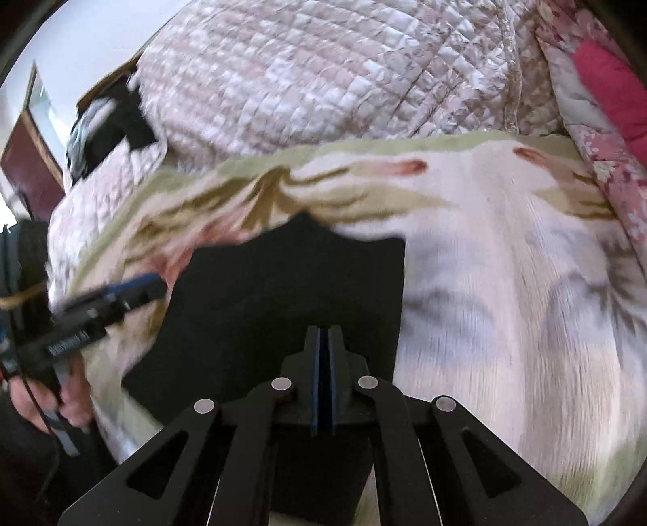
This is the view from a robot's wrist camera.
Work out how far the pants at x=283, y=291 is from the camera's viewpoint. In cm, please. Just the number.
17.0
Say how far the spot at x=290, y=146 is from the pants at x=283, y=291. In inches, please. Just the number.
14.3
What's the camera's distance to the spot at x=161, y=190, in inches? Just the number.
18.2
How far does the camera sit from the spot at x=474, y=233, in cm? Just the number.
18.3
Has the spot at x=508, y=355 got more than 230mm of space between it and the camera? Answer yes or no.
no
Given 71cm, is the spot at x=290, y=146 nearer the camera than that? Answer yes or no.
yes
